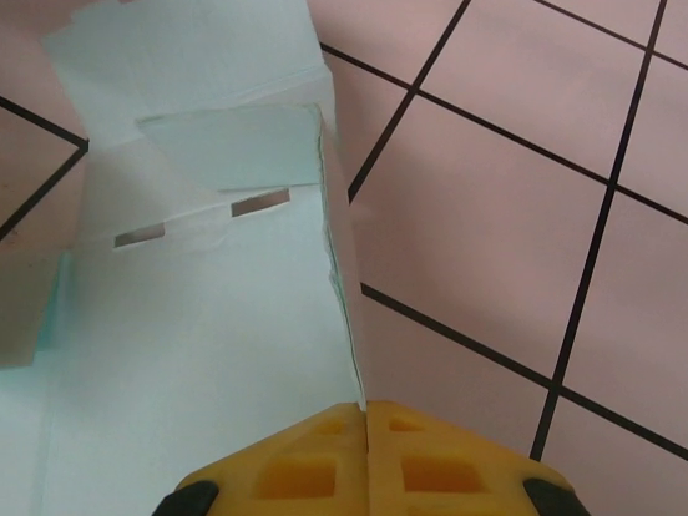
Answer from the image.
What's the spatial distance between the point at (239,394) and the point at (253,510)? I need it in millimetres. ~99 millimetres
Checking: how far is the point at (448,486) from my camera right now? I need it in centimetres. ~7.2 centimetres
